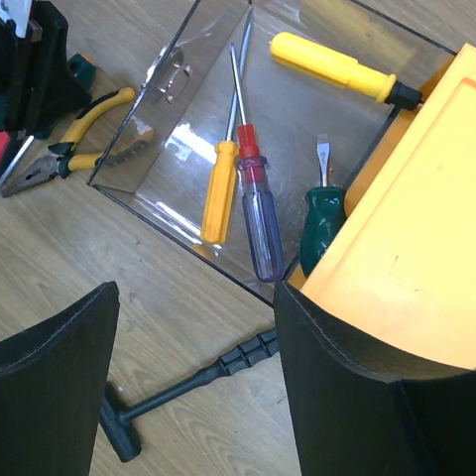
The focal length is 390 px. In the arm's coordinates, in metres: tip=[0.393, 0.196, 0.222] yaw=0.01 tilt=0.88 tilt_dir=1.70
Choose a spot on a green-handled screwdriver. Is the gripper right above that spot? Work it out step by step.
Green-handled screwdriver: pixel (325, 218)
Spot straight below the gripper: (234, 264)
Error right in the image ≈ 0.062 m
Error up in the image ≈ 0.032 m
Image right, in the arm's axes = (cos(yaw), sin(yaw)) = (cos(0.01), sin(0.01)) = (1.000, 0.010)
Image up, in the arm's axes = (-sin(yaw), cos(yaw)) = (-0.010, 1.000)
Move = error right * image right + error up * image up = 0.062 * (1.000, 0.010) + 0.032 * (-0.010, 1.000) = (0.062, 0.033) m
New position = tip + move = (0.393, 0.196) + (0.062, 0.033) = (0.455, 0.229) m
Length of the move = sqrt(0.062^2 + 0.033^2) = 0.070 m
Lined up (within 0.02 m)? 0.070 >= 0.02, so no
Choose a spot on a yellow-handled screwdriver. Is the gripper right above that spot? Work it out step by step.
Yellow-handled screwdriver: pixel (295, 52)
Spot straight below the gripper: (234, 264)
Error right in the image ≈ 0.046 m
Error up in the image ≈ 0.140 m
Image right, in the arm's axes = (cos(yaw), sin(yaw)) = (cos(0.01), sin(0.01)) = (1.000, 0.010)
Image up, in the arm's axes = (-sin(yaw), cos(yaw)) = (-0.010, 1.000)
Move = error right * image right + error up * image up = 0.046 * (1.000, 0.010) + 0.140 * (-0.010, 1.000) = (0.045, 0.140) m
New position = tip + move = (0.393, 0.196) + (0.045, 0.140) = (0.438, 0.336) m
Length of the move = sqrt(0.045^2 + 0.140^2) = 0.147 m
Lined up (within 0.02 m)? 0.147 >= 0.02, so no
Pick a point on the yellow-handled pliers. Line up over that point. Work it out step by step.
Yellow-handled pliers: pixel (61, 161)
Spot straight below the gripper: (234, 264)
Error right in the image ≈ -0.159 m
Error up in the image ≈ 0.096 m
Image right, in the arm's axes = (cos(yaw), sin(yaw)) = (cos(0.01), sin(0.01)) = (1.000, 0.010)
Image up, in the arm's axes = (-sin(yaw), cos(yaw)) = (-0.010, 1.000)
Move = error right * image right + error up * image up = -0.159 * (1.000, 0.010) + 0.096 * (-0.010, 1.000) = (-0.160, 0.094) m
New position = tip + move = (0.393, 0.196) + (-0.160, 0.094) = (0.233, 0.290) m
Length of the move = sqrt((-0.160)^2 + 0.094^2) = 0.186 m
Lined up before the move (within 0.02 m)? 0.186 >= 0.02, so no
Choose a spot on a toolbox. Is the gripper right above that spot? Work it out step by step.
Toolbox: pixel (178, 114)
Spot straight below the gripper: (234, 264)
Error right in the image ≈ -0.049 m
Error up in the image ≈ 0.131 m
Image right, in the arm's axes = (cos(yaw), sin(yaw)) = (cos(0.01), sin(0.01)) = (1.000, 0.010)
Image up, in the arm's axes = (-sin(yaw), cos(yaw)) = (-0.010, 1.000)
Move = error right * image right + error up * image up = -0.049 * (1.000, 0.010) + 0.131 * (-0.010, 1.000) = (-0.050, 0.131) m
New position = tip + move = (0.393, 0.196) + (-0.050, 0.131) = (0.343, 0.327) m
Length of the move = sqrt((-0.050)^2 + 0.131^2) = 0.140 m
Lined up (within 0.02 m)? 0.140 >= 0.02, so no
